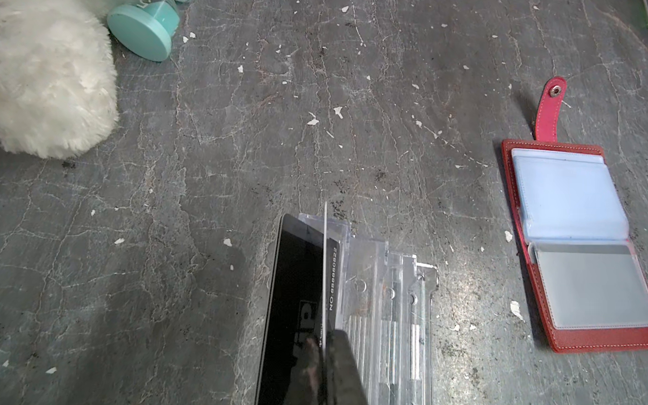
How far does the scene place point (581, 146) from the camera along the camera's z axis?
0.947 ft

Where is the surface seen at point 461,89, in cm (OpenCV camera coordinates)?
(13.2, -10.2, 29.5)

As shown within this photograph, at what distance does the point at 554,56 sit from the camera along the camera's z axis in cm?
32.7

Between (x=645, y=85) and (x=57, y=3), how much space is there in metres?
0.538

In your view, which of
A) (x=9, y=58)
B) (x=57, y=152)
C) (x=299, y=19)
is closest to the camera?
(x=9, y=58)

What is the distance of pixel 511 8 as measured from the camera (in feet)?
1.112

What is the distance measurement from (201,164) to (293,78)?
104 millimetres

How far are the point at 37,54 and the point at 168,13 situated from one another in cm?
10.0

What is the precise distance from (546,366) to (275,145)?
249 mm

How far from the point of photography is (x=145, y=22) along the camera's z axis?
0.218m

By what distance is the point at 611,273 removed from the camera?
0.253 metres

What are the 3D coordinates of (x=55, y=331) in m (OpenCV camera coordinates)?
(-0.159, 0.070, 0.196)

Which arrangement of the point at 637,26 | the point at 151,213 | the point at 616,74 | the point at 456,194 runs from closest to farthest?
the point at 151,213
the point at 456,194
the point at 616,74
the point at 637,26

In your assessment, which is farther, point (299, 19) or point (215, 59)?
point (299, 19)

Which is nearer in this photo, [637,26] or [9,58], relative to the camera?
[9,58]

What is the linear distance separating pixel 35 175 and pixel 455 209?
30.6 centimetres

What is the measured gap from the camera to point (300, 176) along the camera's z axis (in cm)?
24.6

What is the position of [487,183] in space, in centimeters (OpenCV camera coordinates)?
(14.0, -1.6, 27.0)

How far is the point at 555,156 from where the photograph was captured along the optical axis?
0.276 m

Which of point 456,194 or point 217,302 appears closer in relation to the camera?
point 217,302

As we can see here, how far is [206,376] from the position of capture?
202 millimetres

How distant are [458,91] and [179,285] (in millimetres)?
280

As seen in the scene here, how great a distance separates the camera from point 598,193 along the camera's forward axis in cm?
27.3
